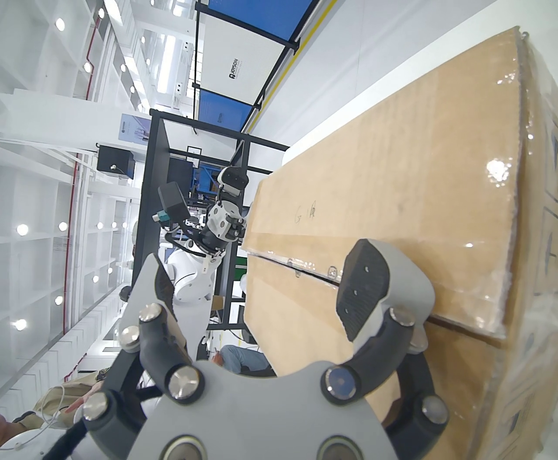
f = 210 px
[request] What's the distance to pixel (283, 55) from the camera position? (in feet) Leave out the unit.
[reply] 8.0
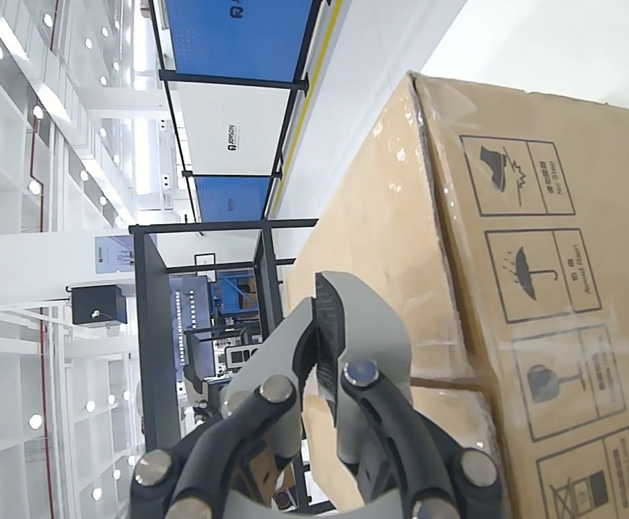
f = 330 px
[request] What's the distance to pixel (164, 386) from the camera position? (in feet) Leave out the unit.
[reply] 3.0
